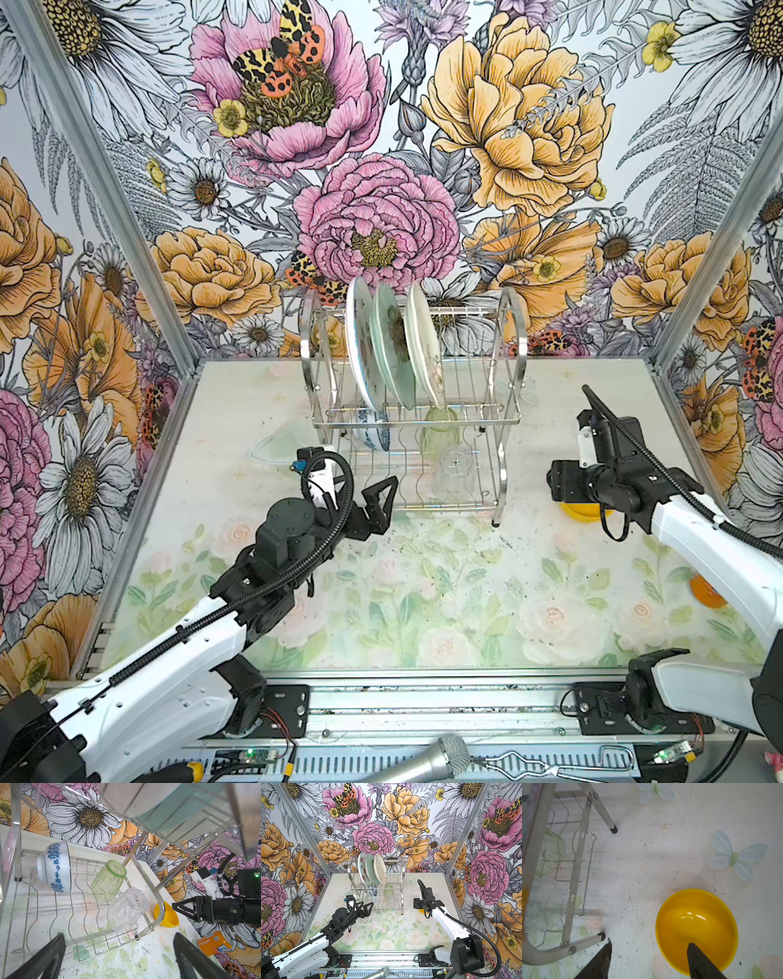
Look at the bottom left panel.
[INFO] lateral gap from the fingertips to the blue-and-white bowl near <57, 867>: left: 0.118 m
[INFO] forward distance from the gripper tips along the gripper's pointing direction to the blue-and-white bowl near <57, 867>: 0.137 m
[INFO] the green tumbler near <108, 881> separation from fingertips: 0.201 m
